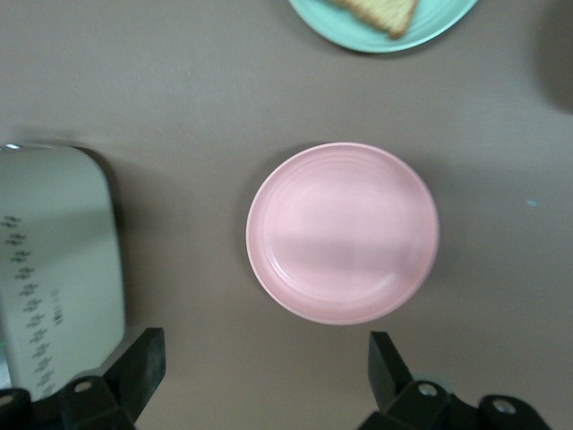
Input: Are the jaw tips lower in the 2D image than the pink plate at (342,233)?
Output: Yes.
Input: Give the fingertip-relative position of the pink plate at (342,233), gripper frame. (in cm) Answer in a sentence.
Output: My fingers reach the pink plate once I move 6.8cm to the right, 2.7cm up and 22.2cm forward.
